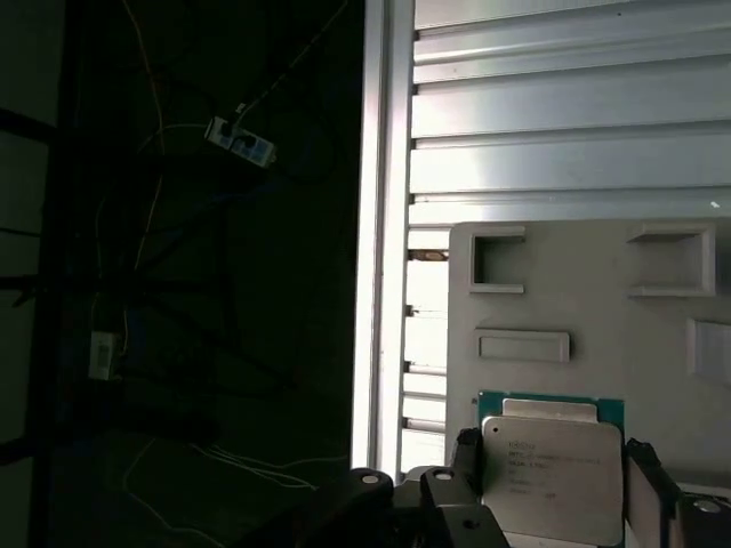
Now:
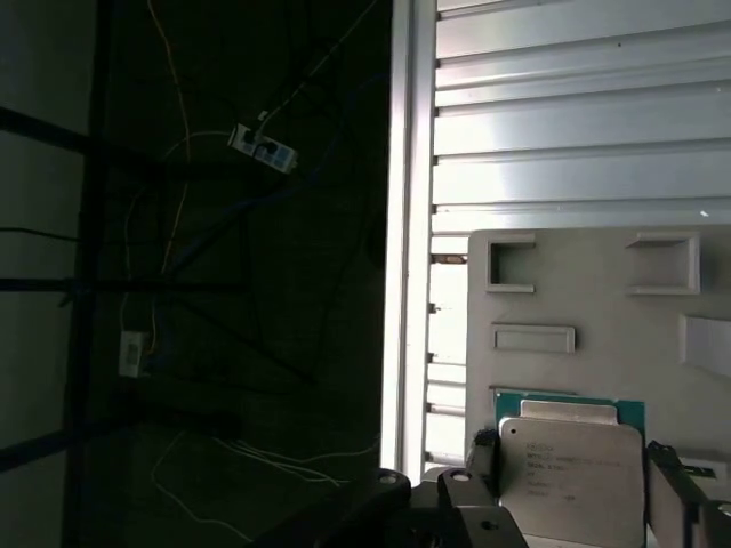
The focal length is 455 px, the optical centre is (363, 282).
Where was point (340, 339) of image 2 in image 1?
[320, 340]
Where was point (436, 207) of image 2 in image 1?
[414, 196]
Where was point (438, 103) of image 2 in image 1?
[416, 79]
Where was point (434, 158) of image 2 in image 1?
[412, 141]
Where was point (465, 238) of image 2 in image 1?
[446, 231]
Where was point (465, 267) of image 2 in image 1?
[446, 265]
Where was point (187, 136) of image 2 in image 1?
[161, 128]
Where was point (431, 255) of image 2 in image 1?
[407, 251]
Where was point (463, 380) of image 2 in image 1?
[443, 392]
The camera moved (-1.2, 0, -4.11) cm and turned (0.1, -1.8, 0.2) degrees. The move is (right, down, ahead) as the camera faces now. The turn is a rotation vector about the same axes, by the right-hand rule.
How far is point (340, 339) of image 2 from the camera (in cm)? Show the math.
Same point in image 1: (320, 340)
Lens distortion: small
Without the rotation = (320, 340) rotated by (-0.1, 1.8, -0.2) degrees = (335, 341)
Disparity in x = 335 - 340 = -5 px, too small to triangulate
Depth by eye ≈ 115.6 cm
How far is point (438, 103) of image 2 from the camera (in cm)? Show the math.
Same point in image 1: (416, 79)
Lens distortion: small
Without the rotation = (416, 79) rotated by (-0.1, 1.8, -0.2) degrees = (430, 79)
Disparity in y = 79 - 103 = -24 px
Pixels from centre = 79 - 282 = -203 px
Depth = (focal length × move down - pixels from centre × move ahead) / disparity = (455 × 0 - (-203) × (-4.11)) / (-24) = (0 - 834.33) / (-24) = -834.33 / (-24) = 34.8 cm
